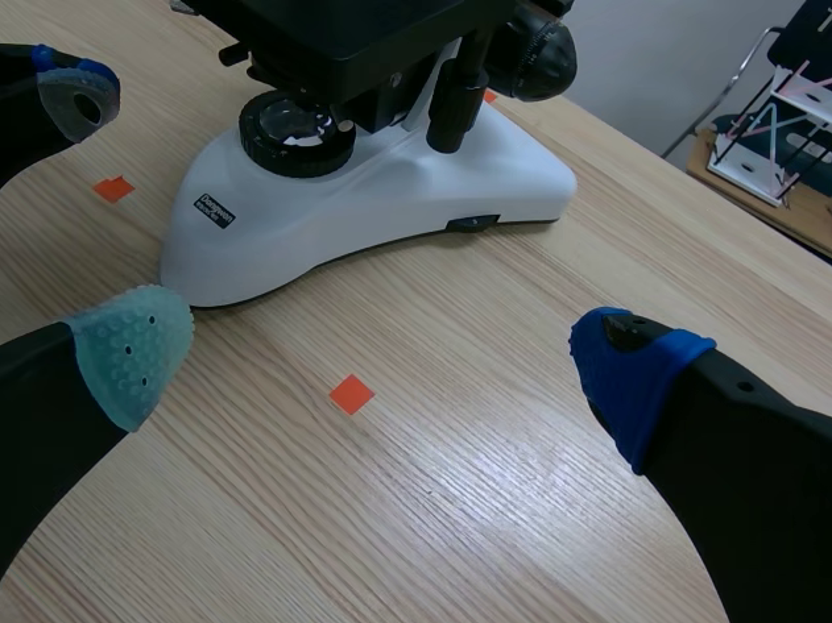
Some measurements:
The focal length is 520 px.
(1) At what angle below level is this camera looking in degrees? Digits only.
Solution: 56
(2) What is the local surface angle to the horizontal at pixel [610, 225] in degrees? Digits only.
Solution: 0
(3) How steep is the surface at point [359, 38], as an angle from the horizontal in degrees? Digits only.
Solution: 13
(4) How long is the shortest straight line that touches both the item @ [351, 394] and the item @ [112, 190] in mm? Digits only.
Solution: 197
